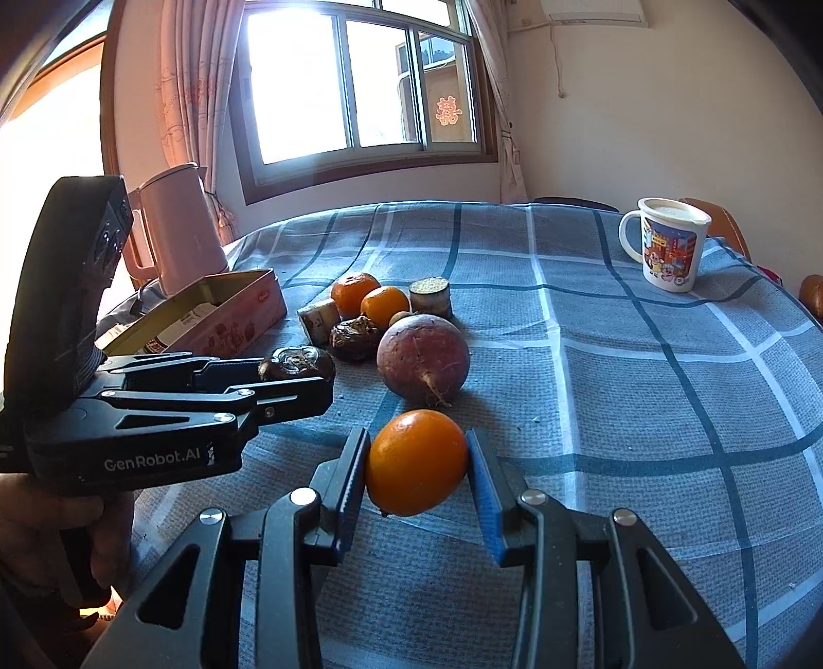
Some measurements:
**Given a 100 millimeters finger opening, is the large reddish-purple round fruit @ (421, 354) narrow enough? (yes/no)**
Yes.

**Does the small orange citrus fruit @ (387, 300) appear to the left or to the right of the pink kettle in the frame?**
Right.

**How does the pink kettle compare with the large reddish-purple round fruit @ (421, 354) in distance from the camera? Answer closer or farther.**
Farther.

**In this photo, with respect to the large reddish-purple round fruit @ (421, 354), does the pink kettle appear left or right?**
Left.

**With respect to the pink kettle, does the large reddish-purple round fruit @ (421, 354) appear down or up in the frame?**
Down.

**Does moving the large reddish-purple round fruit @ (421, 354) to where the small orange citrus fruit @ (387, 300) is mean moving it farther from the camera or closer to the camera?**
Farther.

